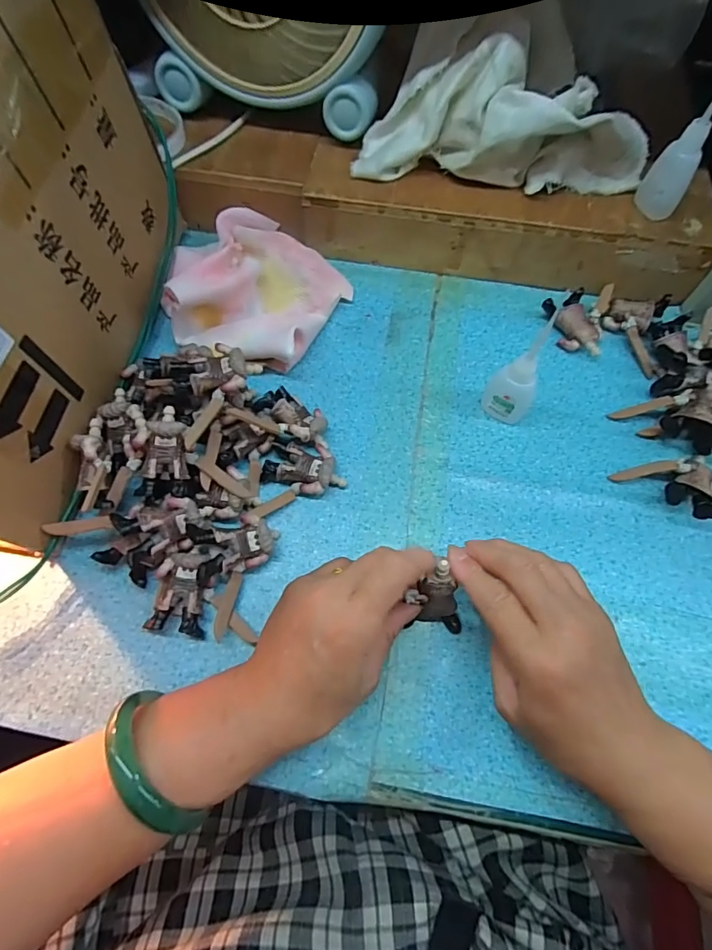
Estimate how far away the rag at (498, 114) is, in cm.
37.1
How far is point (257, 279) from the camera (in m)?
0.359
